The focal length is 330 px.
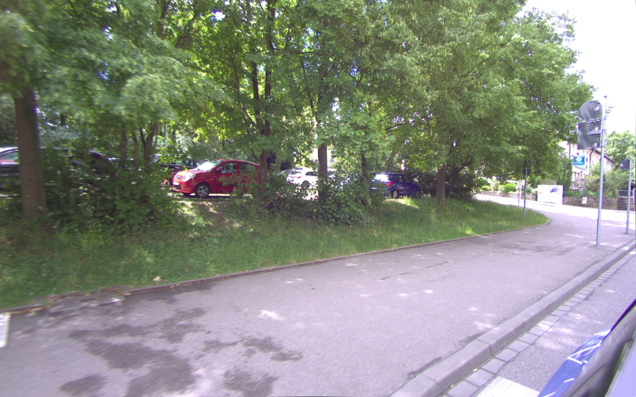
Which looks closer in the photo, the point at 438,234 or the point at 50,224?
the point at 50,224

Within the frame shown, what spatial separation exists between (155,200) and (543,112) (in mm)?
13687

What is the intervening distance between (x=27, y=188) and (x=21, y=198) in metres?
0.38

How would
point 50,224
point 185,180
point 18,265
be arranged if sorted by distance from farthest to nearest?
point 185,180 → point 50,224 → point 18,265

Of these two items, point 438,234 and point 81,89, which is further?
point 438,234

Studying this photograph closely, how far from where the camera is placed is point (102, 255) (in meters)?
5.51

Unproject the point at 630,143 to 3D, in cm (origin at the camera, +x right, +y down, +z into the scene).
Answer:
(6389, -1004, 6638)

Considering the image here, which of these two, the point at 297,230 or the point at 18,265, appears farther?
the point at 297,230

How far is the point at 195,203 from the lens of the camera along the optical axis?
32.3 feet

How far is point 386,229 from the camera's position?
10533 mm

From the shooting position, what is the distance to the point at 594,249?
871cm

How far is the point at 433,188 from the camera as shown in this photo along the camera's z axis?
20.9 metres

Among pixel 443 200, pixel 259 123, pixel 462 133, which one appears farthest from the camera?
pixel 443 200

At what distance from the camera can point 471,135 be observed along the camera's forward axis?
545 inches

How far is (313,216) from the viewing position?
10983 mm

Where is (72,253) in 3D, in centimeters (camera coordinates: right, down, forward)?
(-400, 94, 546)

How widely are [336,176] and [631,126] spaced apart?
86.1 metres

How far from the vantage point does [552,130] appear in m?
14.7

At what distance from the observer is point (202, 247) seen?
6.58m

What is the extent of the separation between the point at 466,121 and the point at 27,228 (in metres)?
12.9

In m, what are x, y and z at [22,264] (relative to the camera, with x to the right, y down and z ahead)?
(-4.27, 0.99, 4.82)

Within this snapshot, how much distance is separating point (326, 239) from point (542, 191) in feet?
110

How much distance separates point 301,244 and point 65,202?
16.5 feet
